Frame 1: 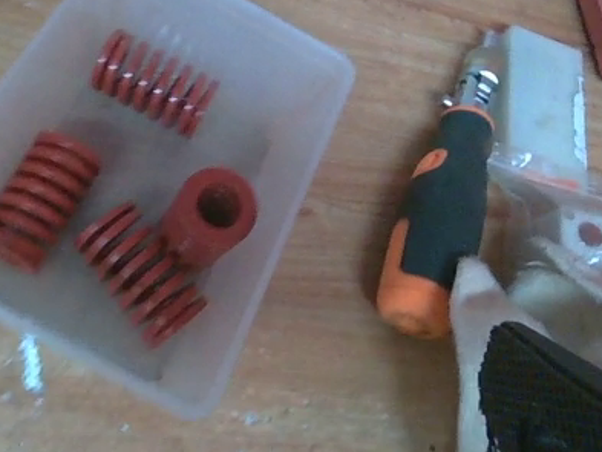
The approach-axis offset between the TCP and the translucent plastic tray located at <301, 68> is one hundred sixty-three millimetres.
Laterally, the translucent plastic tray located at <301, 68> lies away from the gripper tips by thirty-one millimetres right.
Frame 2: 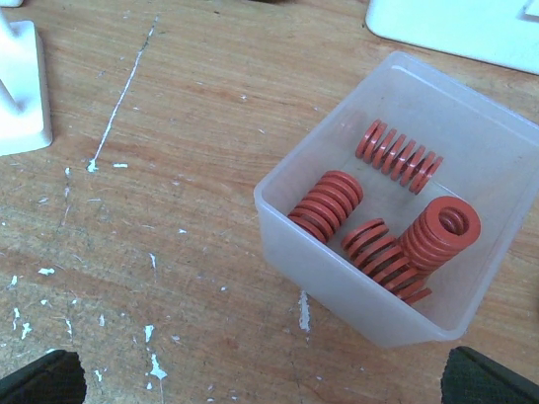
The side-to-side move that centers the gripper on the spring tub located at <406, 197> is ninety-eight millimetres right.
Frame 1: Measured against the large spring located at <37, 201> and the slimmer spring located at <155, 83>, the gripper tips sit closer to the large spring.
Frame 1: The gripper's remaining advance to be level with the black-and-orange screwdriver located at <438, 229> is one hundred forty-six millimetres.
